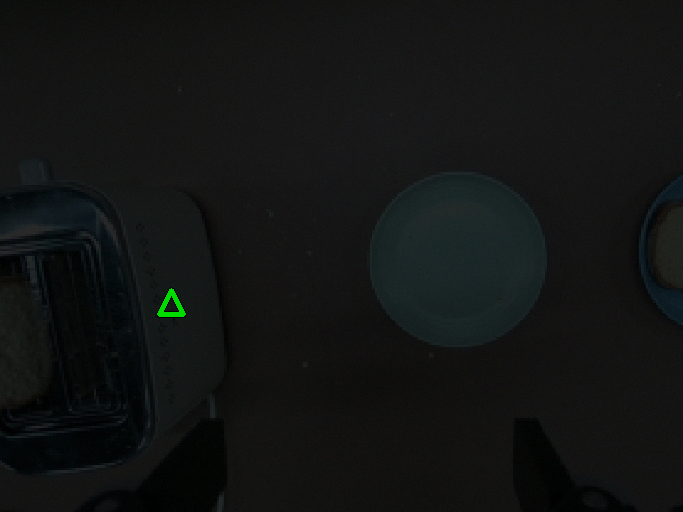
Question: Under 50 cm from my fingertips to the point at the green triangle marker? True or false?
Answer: true

